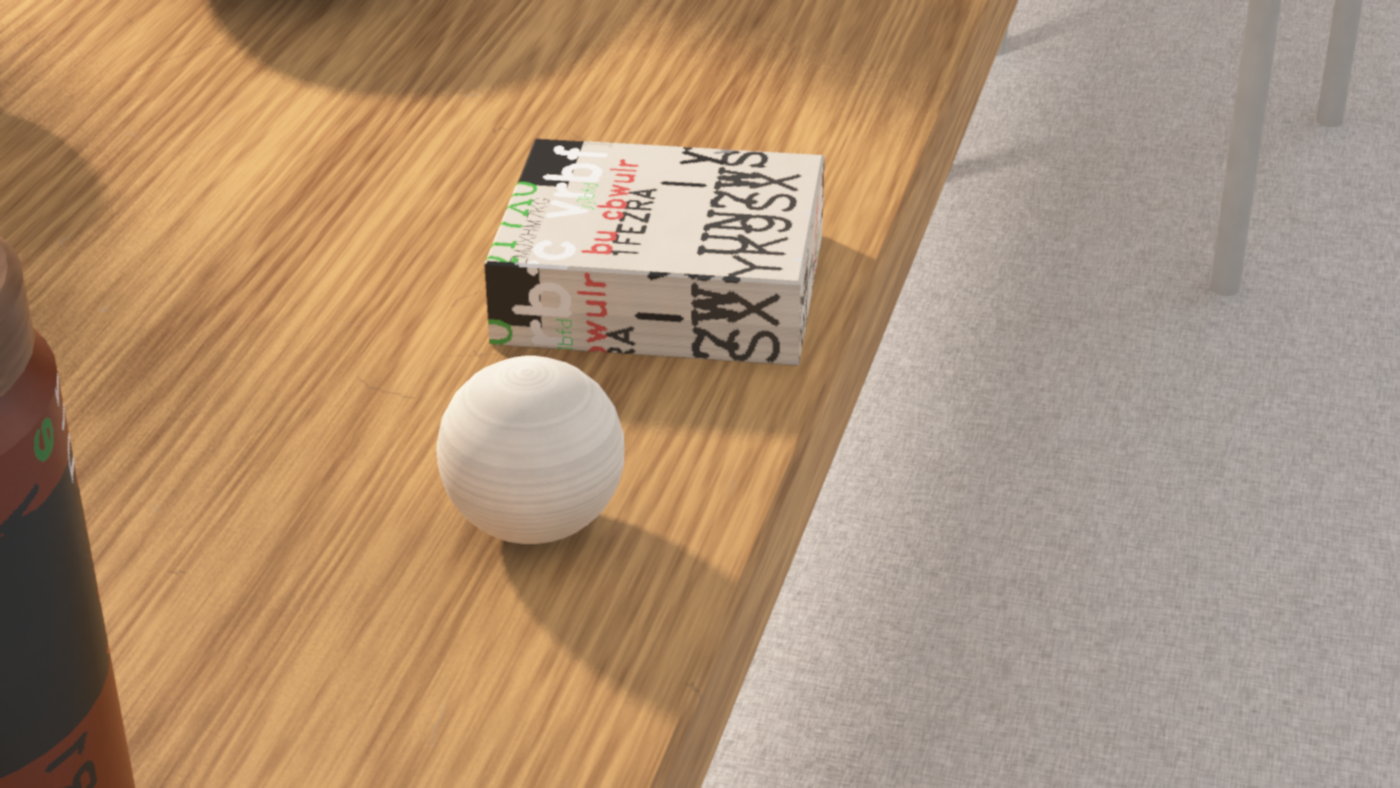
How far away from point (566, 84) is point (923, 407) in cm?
136.1

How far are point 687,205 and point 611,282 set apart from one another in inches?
1.51

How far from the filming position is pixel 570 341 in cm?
61.4

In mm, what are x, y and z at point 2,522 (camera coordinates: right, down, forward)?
(-106, 19, 359)

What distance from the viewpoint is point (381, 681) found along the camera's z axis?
50.9 cm

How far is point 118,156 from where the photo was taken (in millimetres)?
705

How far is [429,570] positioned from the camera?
21.28 inches

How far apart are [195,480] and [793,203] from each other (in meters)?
0.17

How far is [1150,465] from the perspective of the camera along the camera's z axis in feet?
6.58

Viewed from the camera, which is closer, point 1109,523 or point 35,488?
point 35,488

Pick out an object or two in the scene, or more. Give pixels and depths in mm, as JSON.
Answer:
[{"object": "box", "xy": [658, 252], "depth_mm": 607}]

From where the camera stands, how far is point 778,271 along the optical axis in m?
0.60

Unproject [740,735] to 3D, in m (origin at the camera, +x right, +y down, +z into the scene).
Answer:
(0.029, 0.249, 1.730)

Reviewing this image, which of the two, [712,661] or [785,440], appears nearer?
[712,661]

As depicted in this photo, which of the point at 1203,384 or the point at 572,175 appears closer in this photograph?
the point at 572,175

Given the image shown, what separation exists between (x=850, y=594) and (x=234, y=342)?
1.28m

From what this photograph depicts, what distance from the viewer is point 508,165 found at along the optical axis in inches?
27.53

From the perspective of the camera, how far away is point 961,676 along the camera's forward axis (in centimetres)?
178.3
